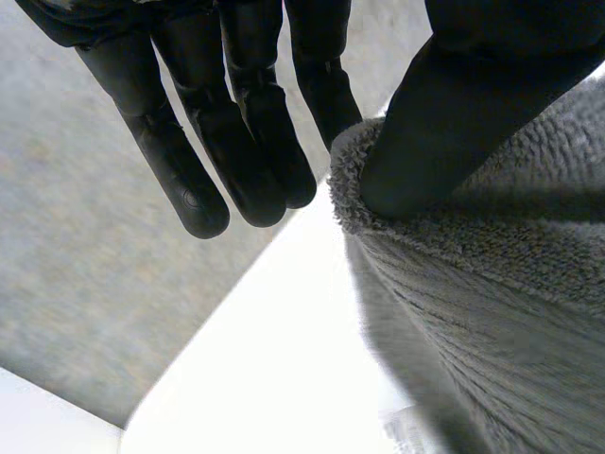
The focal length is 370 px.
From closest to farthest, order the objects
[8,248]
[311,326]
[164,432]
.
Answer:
[311,326]
[164,432]
[8,248]

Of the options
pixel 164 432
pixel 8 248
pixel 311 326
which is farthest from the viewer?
pixel 8 248

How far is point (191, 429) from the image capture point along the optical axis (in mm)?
473

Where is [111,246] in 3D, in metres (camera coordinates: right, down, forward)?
(-0.343, 0.029, 0.658)

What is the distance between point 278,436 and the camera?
338 mm

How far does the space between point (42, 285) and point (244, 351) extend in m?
0.39

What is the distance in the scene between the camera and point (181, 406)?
54.4 centimetres

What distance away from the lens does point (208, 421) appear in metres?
0.45

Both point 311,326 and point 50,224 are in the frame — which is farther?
point 50,224

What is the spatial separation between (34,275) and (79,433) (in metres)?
0.27

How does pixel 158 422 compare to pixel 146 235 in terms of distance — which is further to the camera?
pixel 146 235

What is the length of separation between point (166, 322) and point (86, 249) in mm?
195

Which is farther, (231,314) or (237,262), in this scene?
(237,262)

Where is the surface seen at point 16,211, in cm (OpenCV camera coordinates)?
(-47.1, -3.1, 60.3)

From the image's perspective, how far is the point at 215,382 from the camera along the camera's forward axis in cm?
51.3

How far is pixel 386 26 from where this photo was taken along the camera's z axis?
79.2 centimetres

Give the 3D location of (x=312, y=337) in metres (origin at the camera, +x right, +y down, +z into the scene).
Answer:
(0.010, 0.117, 0.404)

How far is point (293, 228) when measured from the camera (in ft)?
2.32

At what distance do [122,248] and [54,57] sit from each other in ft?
1.08

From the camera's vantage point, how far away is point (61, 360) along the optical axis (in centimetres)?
65.2

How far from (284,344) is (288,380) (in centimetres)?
5.9

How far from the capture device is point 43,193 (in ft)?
2.01

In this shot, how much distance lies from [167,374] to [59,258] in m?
0.28
